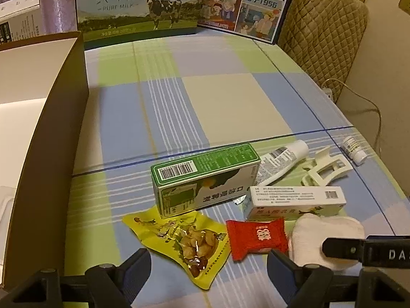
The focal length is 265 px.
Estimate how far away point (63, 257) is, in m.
0.231
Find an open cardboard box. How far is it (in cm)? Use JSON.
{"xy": [50, 134], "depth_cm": 20.7}
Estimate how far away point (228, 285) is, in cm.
24.9
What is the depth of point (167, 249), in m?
0.239
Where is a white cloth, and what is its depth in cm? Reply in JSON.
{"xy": [319, 230], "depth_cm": 24.8}
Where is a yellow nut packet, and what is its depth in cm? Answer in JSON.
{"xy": [184, 244], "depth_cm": 24.9}
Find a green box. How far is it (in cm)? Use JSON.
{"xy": [206, 176], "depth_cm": 25.1}
